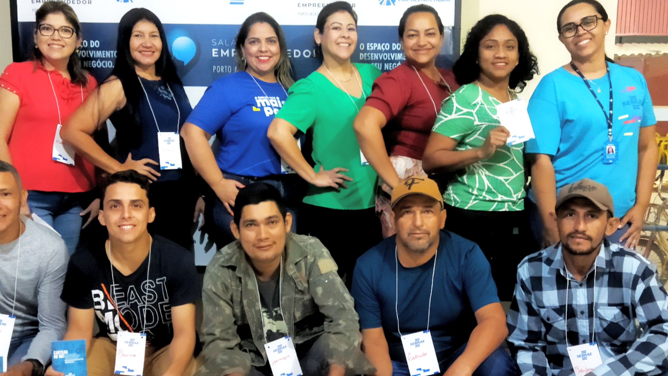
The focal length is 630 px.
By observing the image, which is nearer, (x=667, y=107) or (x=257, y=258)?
(x=257, y=258)

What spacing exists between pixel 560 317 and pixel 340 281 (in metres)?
0.79

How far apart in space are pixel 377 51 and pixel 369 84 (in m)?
0.50

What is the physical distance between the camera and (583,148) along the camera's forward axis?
263 centimetres

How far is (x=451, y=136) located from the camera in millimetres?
2589

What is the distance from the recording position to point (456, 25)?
3326 mm

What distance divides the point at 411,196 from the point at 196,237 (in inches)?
58.7

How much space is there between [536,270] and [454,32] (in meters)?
1.58

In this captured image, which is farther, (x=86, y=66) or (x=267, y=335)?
(x=86, y=66)

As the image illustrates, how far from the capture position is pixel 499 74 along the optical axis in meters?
2.69

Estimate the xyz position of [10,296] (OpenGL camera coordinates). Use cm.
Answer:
(-128, -43, -246)

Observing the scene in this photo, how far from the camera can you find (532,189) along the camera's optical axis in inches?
107

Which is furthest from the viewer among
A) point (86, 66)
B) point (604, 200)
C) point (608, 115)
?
point (86, 66)

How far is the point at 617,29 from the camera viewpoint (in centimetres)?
381

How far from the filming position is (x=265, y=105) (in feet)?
9.41

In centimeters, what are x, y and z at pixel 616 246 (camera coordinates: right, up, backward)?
(98, -20, -217)

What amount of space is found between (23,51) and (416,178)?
2.22m

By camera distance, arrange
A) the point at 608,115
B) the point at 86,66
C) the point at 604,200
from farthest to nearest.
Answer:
the point at 86,66 > the point at 608,115 > the point at 604,200

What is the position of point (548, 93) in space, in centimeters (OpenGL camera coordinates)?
(90, 39, -267)

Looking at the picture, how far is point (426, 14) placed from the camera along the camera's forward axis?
2.76 metres

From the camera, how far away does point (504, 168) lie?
2646mm

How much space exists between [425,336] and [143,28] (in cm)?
184
